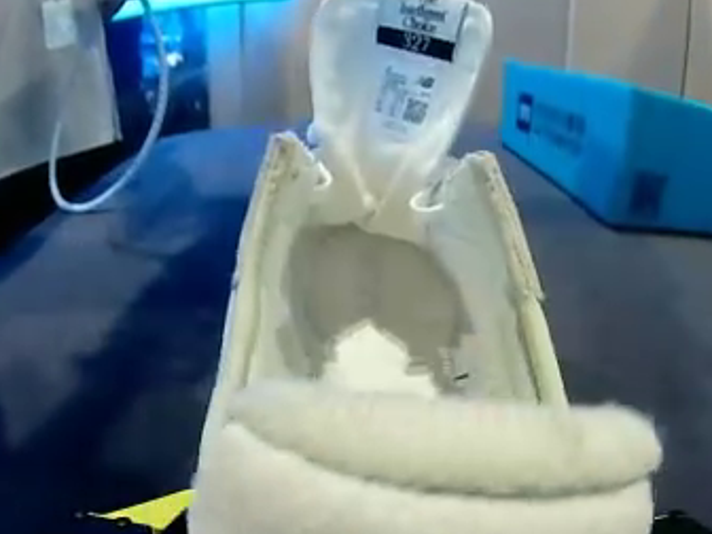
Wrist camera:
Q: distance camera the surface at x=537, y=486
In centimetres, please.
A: 3.6 centimetres
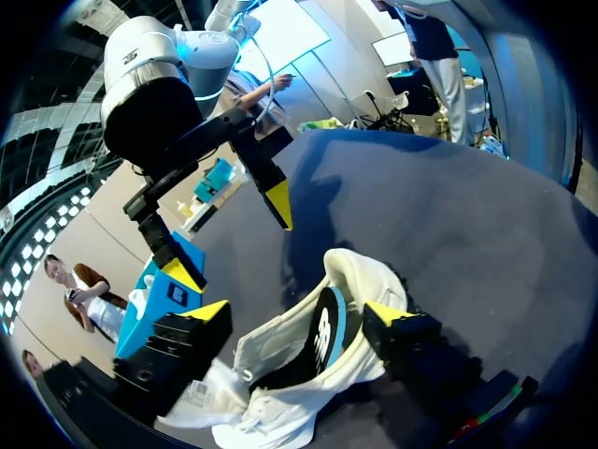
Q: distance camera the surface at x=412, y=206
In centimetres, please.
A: 25.2 centimetres
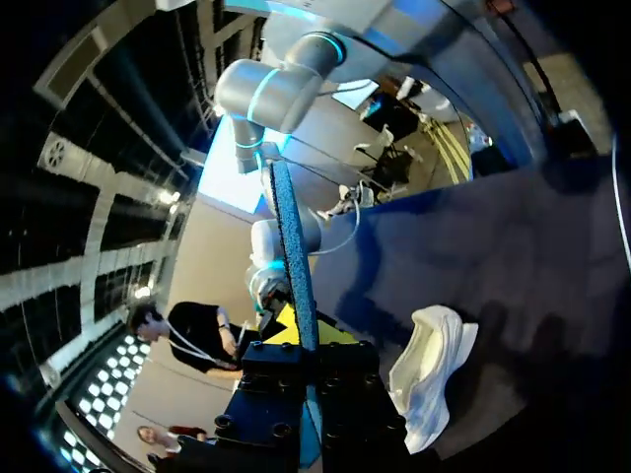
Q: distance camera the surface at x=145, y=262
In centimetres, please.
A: 486.0 centimetres
